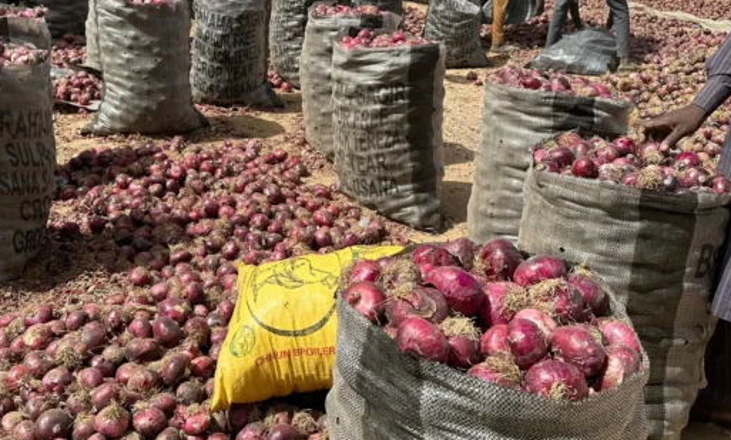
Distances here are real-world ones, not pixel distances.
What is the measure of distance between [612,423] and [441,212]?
322 cm

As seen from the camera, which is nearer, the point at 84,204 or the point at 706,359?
the point at 706,359

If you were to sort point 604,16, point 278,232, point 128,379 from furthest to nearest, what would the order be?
point 604,16
point 278,232
point 128,379

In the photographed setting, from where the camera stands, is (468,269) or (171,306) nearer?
(468,269)

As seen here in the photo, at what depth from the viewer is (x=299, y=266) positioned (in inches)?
107

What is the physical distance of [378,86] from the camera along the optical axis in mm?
4284

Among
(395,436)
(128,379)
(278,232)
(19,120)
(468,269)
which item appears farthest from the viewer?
(278,232)

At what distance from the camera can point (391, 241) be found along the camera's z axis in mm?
4338

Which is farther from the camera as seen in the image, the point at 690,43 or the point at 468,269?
the point at 690,43

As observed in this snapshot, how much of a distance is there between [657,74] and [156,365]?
6497mm

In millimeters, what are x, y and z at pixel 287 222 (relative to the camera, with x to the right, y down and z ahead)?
(-435, 15, 4207)

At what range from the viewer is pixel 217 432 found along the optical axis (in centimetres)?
265

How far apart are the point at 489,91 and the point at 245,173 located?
68.4 inches

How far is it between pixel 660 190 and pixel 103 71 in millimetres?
4260

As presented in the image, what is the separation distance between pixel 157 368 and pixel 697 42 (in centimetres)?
863

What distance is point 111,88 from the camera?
17.7 ft

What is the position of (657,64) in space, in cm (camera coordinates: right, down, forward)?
(313, -167, 838)

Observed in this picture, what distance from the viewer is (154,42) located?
206 inches

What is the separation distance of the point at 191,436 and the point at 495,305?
128 centimetres

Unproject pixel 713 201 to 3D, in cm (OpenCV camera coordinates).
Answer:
(105, -6, 240)

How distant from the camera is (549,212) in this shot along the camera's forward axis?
257 centimetres

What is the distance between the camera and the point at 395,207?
4.56 meters

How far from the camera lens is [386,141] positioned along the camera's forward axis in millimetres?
4407
